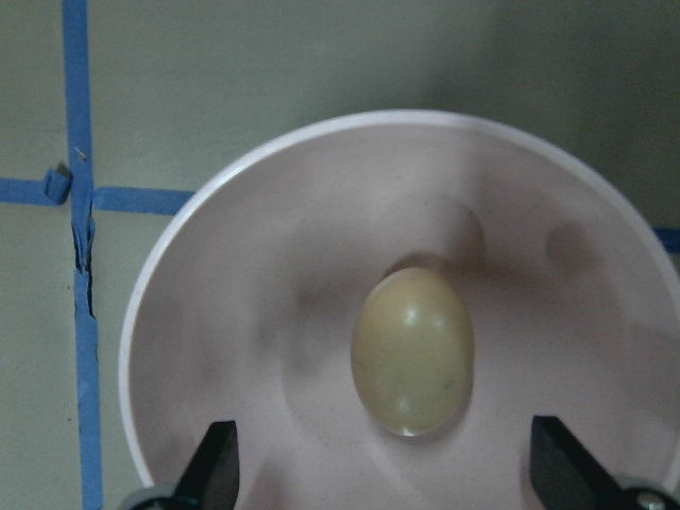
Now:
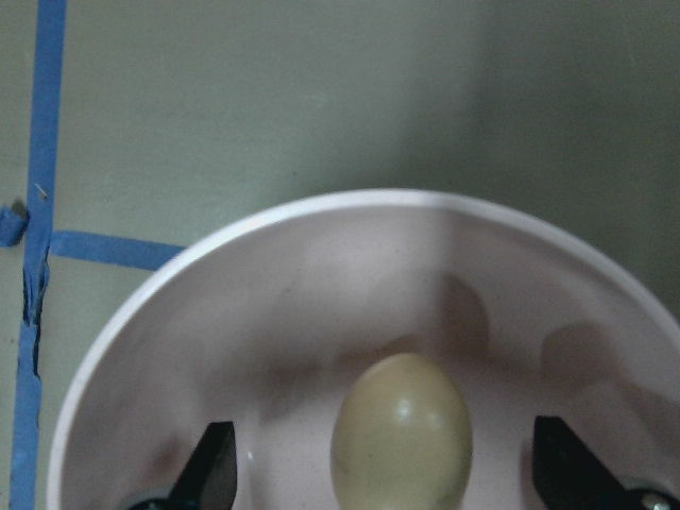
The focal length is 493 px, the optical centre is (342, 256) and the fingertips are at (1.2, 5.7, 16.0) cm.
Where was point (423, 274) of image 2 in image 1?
[424, 197]
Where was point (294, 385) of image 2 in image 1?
[316, 306]
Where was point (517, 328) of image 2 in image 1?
[511, 240]
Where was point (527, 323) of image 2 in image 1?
[520, 234]
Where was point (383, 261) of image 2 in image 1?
[387, 187]
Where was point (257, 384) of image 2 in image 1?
[284, 307]
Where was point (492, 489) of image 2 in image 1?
[496, 385]
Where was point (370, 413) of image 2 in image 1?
[382, 318]
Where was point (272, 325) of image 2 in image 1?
[292, 253]
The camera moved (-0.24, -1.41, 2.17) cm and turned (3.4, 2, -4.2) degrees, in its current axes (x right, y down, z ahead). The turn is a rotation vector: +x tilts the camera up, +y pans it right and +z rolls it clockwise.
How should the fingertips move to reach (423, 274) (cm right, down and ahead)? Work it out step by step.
Match in image 1: (424, 197)
Lens distortion: small
Without the rotation = (424, 197) rotated by (-3.4, -2, 4.2) degrees = (409, 232)
Shift in y = 232 - 274 = -42 px
Pixels from centre = 232 - 256 = -24 px
Depth = (focal length * move down - pixels from centre * move ahead) / shift = (493 * (-1.41) - (-24) * 2.17) / (-42) = (-695.13 - (-52.08)) / (-42) = -643.05 / (-42) = 15.3 cm
Right of the camera = (x - centre x) * depth / focal length = (423 - 342) * 15.3 / 493 = 2.5 cm
Down from the camera = (y - centre y) * depth / focal length = (274 - 256) * 15.3 / 493 = 0.6 cm
Offset = (right, down, depth) - fingertips = (2.5, 0.6, 15.3) - (1.2, 5.7, 16.0) = (1.3, -5.1, -0.7) cm
Between the fingers? no
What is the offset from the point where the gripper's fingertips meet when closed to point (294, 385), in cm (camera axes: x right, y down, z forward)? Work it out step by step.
Match in image 1: (316, 306)
Lens distortion: small
Without the rotation = (316, 306) rotated by (-3.4, -2, 4.2) degrees = (294, 333)
Shift in y = 333 - 385 = -52 px
Pixels from centre = 333 - 256 = 77 px
Depth = (focal length * move down - pixels from centre * move ahead) / shift = (493 * (-1.41) - 77 * 2.17) / (-52) = (-695.13 - 167.09) / (-52) = -862.22 / (-52) = 16.6 cm
Right of the camera = (x - centre x) * depth / focal length = (294 - 342) * 16.6 / 493 = -1.6 cm
Down from the camera = (y - centre y) * depth / focal length = (385 - 256) * 16.6 / 493 = 4.3 cm
Offset = (right, down, depth) - fingertips = (-1.6, 4.3, 16.6) - (1.2, 5.7, 16.0) = (-2.8, -1.4, 0.6) cm
Between the fingers? maybe
